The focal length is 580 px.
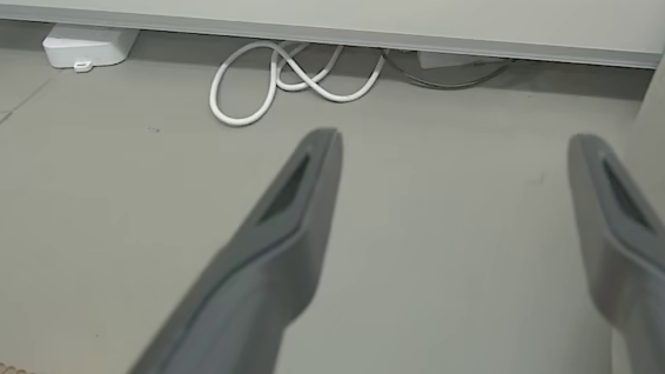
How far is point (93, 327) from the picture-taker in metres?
0.523

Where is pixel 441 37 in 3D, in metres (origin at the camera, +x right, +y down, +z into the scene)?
(0.116, -0.164, 0.613)

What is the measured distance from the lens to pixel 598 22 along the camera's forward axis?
0.545m

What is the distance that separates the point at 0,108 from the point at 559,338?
67.0 cm

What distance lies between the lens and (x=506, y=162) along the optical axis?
0.580 m

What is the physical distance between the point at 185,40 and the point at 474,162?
1.454 ft

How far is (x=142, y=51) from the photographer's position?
799 millimetres

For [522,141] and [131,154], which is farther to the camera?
[131,154]

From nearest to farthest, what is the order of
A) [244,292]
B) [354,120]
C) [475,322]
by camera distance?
[244,292], [475,322], [354,120]

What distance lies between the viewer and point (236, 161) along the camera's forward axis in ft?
2.084

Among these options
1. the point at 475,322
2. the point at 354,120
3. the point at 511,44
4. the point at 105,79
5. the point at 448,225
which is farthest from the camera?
the point at 105,79

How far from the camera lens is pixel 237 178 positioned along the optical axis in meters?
0.618

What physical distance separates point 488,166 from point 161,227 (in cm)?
31.9

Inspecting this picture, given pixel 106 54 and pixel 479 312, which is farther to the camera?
pixel 106 54

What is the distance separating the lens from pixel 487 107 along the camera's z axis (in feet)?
2.112

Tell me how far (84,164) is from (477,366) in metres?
0.455

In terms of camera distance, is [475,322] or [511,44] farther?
[511,44]

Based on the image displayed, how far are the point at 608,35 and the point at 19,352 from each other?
1.964ft

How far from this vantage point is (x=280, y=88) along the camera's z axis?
2.333ft

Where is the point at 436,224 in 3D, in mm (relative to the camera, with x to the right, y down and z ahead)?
(96, 36, 541)

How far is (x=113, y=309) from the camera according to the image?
53.3 cm

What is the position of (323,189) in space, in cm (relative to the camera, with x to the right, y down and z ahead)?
(-0.1, 0.0, 9.6)
